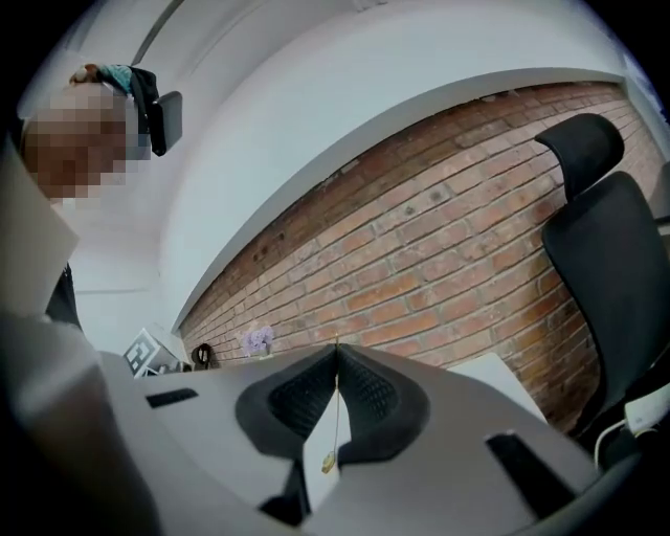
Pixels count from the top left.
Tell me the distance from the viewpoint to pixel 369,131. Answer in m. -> Maybe 0.36 metres.
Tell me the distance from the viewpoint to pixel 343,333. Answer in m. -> Maybe 0.50 metres.
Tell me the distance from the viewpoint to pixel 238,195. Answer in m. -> Maybe 0.56 metres.
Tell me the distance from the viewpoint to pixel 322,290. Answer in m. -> Maybe 0.54 metres.
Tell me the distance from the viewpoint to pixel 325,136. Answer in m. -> Maybe 0.38 metres.
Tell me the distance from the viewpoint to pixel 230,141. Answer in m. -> Maybe 0.66 metres.
